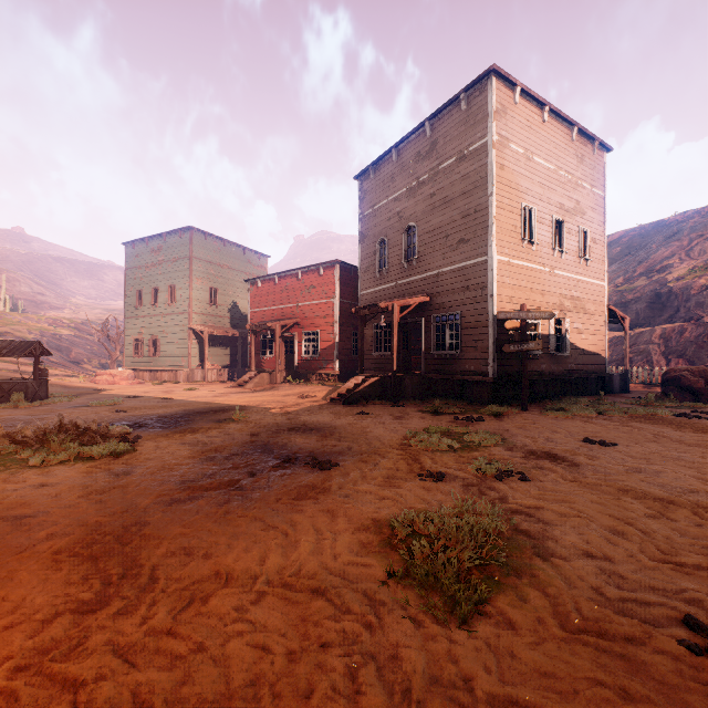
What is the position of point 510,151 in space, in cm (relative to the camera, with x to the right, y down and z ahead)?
(542, -703, 1227)

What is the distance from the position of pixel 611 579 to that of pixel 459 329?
34.5ft

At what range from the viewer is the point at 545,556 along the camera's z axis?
3.02 m

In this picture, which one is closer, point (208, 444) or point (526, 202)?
point (208, 444)

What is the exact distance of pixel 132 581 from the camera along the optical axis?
2.67 meters

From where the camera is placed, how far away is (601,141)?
15344 mm

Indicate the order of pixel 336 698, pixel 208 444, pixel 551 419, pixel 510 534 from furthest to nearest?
pixel 551 419, pixel 208 444, pixel 510 534, pixel 336 698

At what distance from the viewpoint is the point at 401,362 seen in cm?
1573

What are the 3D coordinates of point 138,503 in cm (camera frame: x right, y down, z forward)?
(-248, 173, 409)

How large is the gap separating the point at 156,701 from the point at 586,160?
19.9 metres

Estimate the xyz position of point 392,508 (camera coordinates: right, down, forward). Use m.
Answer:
(0.43, 1.73, 3.96)

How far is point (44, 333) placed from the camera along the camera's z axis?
4203 cm

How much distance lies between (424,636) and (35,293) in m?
90.0

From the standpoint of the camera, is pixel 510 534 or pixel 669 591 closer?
pixel 669 591

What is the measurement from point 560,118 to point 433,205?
6.05 m

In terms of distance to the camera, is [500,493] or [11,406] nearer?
[500,493]

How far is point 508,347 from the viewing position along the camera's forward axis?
11031 millimetres

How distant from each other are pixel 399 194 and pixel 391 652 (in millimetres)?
16395

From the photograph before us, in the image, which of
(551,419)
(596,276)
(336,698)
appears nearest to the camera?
(336,698)

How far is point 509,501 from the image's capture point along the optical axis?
4.18 metres

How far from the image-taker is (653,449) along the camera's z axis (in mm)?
6621

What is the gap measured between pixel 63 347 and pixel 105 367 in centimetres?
499

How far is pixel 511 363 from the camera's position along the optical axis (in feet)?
39.8
